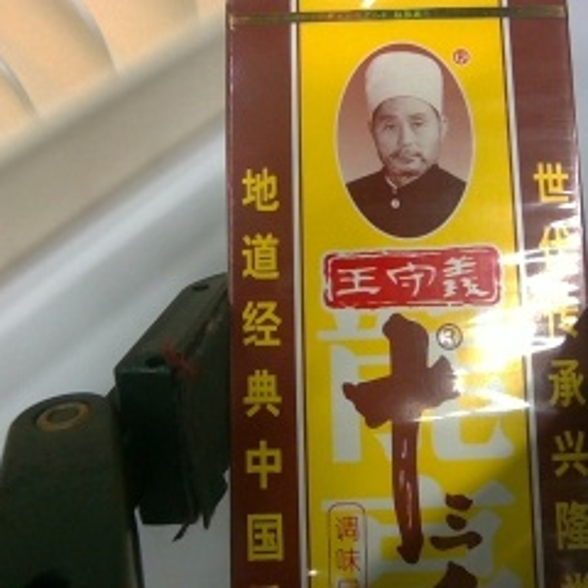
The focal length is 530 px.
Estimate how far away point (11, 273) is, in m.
0.16
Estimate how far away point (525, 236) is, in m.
0.08
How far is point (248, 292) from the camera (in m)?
0.08
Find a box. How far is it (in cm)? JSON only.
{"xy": [415, 474], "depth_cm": 7.4}
